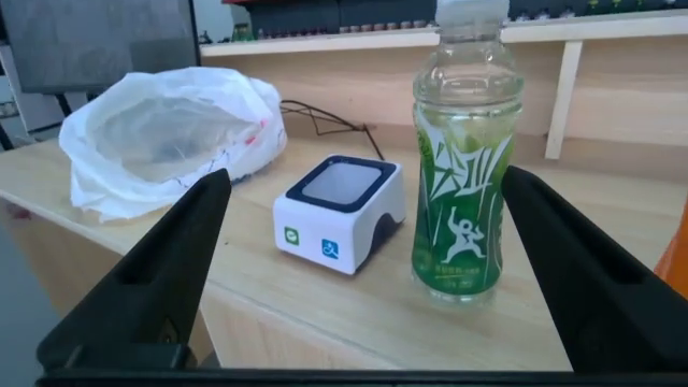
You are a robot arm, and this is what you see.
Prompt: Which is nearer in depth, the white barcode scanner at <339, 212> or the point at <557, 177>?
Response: I'd say the white barcode scanner at <339, 212>.

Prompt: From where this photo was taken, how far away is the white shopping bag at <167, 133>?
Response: Approximately 66.6 centimetres.

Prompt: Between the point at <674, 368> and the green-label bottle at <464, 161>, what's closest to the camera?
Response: The nearer one is the point at <674, 368>.

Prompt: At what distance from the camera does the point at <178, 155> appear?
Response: About 65.5 centimetres from the camera.

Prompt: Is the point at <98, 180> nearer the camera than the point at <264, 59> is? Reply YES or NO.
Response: YES

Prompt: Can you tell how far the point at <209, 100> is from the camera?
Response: 64.6 centimetres.

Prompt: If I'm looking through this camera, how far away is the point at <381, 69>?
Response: Its depth is about 68.2 centimetres.

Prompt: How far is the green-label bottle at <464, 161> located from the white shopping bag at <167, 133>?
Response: It's about 61.6 centimetres.

